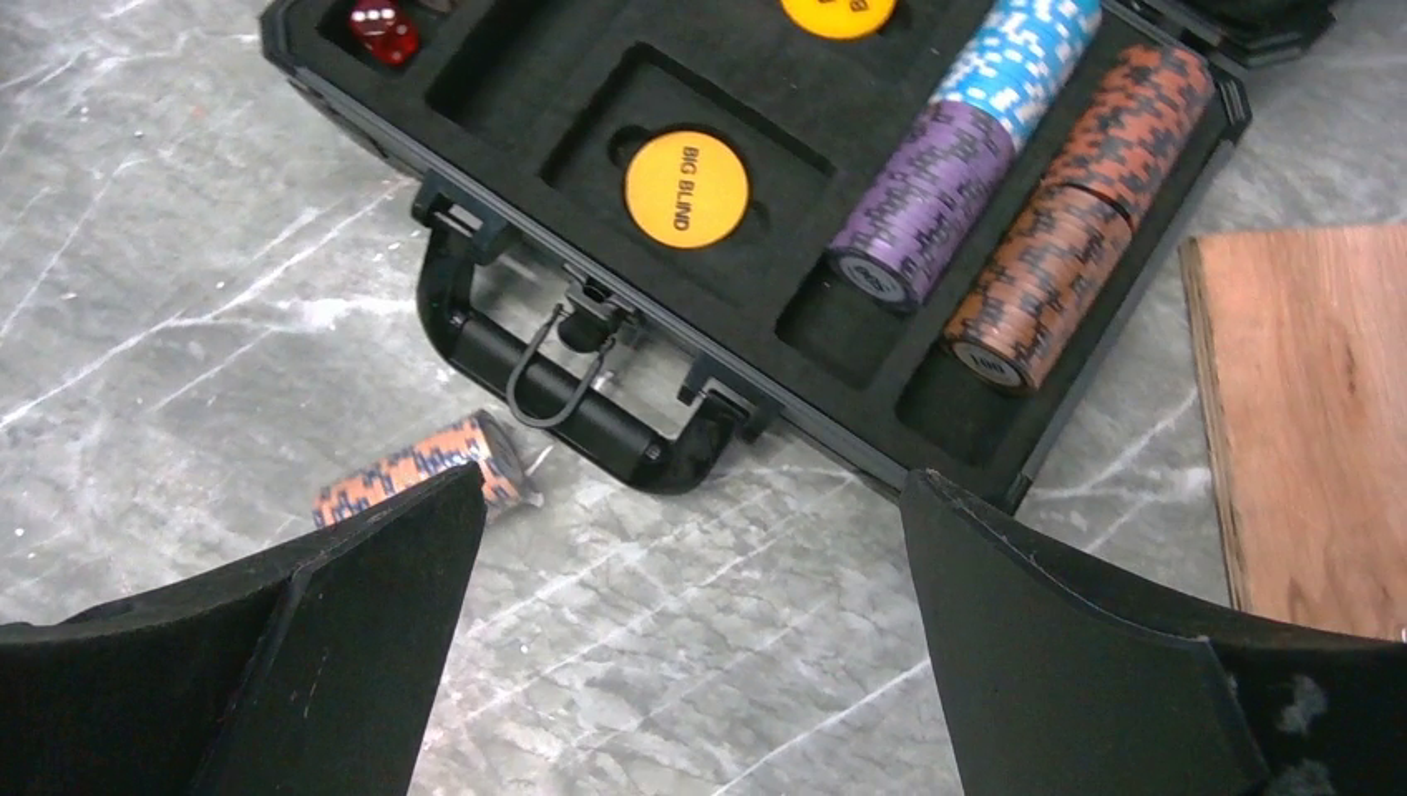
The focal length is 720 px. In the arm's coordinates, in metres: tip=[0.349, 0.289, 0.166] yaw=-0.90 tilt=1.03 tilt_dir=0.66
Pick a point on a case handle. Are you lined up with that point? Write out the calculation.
Case handle: at (661, 465)
Where the gripper would land if lowered straight down: (698, 497)
Gap right in the image ~ -0.014 m
Gap up in the image ~ 0.011 m
Image right, in the arm's axes = (cos(yaw), sin(yaw)) = (cos(-0.90), sin(-0.90)) = (0.622, -0.783)
Image up, in the arm's axes = (-sin(yaw), cos(yaw)) = (0.783, 0.622)
Move = gap right * image right + gap up * image up = -0.014 * (0.622, -0.783) + 0.011 * (0.783, 0.622) = (0.000, 0.018) m
Target = tip + move = (0.349, 0.289) + (0.000, 0.018) = (0.349, 0.307) m
Distance to move = sqrt(0.000**2 + 0.018**2) = 0.018 m
Lined up (within 0.02 m)? 0.018 < 0.02, so yes
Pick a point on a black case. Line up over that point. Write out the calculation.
Black case: at (545, 82)
Where the gripper would land if lowered straight down: (698, 497)
Gap right in the image ~ -0.062 m
Gap up in the image ~ 0.164 m
Image right, in the arm's axes = (cos(yaw), sin(yaw)) = (cos(-0.90), sin(-0.90)) = (0.622, -0.783)
Image up, in the arm's axes = (-sin(yaw), cos(yaw)) = (0.783, 0.622)
Move = gap right * image right + gap up * image up = -0.062 * (0.622, -0.783) + 0.164 * (0.783, 0.622) = (0.090, 0.151) m
Target = tip + move = (0.349, 0.289) + (0.090, 0.151) = (0.439, 0.440) m
Distance to move = sqrt(0.090**2 + 0.151**2) = 0.176 m
Already lined up (within 0.02 m)? 0.176 >= 0.02, so no
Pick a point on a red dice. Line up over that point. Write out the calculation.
Red dice: at (397, 37)
Where the gripper would land if lowered straight down: (698, 497)
Gap right in the image ~ -0.119 m
Gap up in the image ~ 0.178 m
Image right, in the arm's axes = (cos(yaw), sin(yaw)) = (cos(-0.90), sin(-0.90)) = (0.622, -0.783)
Image up, in the arm's axes = (-sin(yaw), cos(yaw)) = (0.783, 0.622)
Move = gap right * image right + gap up * image up = -0.119 * (0.622, -0.783) + 0.178 * (0.783, 0.622) = (0.065, 0.204) m
Target = tip + move = (0.349, 0.289) + (0.065, 0.204) = (0.414, 0.493) m
Distance to move = sqrt(0.065**2 + 0.204**2) = 0.214 m
Already lined up (within 0.02 m)? 0.214 >= 0.02, so no
